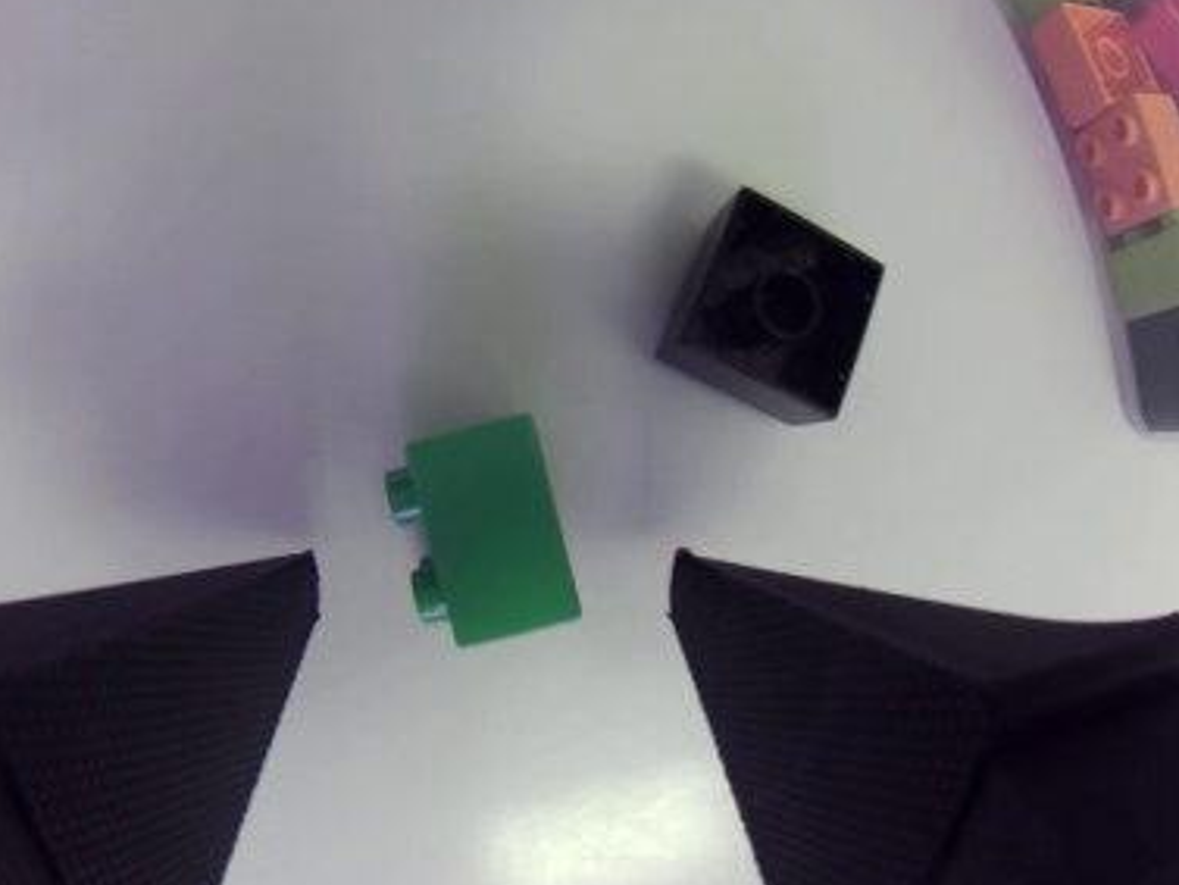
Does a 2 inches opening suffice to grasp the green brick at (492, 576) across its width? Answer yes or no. yes
